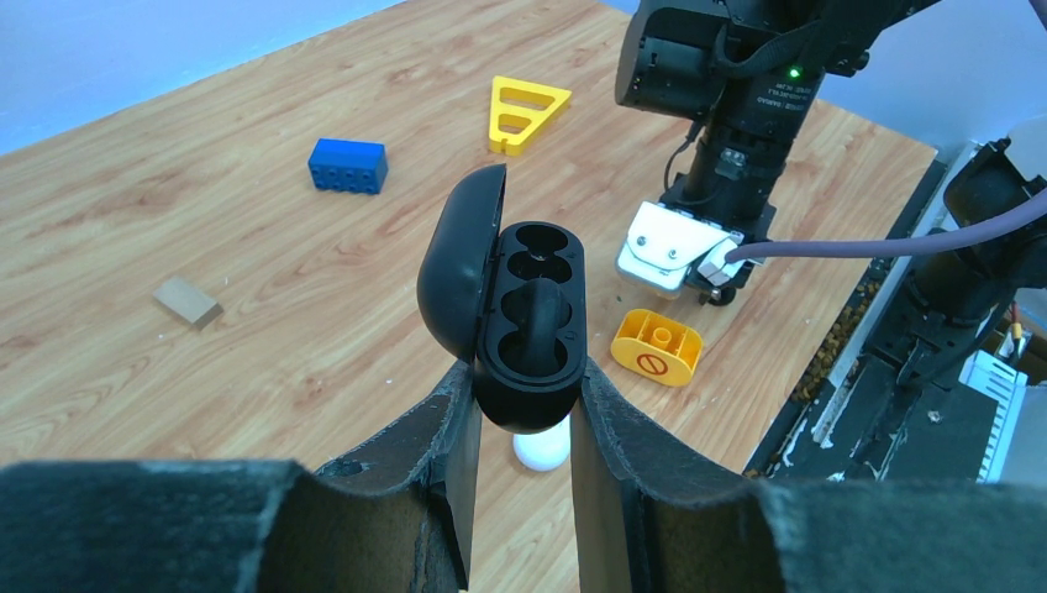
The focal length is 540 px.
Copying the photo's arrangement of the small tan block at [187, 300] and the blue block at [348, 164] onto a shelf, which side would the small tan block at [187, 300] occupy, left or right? left
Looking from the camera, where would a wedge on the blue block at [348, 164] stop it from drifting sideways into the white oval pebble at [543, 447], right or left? right
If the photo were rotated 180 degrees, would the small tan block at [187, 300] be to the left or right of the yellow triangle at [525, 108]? right
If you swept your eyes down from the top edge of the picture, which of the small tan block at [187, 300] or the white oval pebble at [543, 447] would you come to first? the small tan block
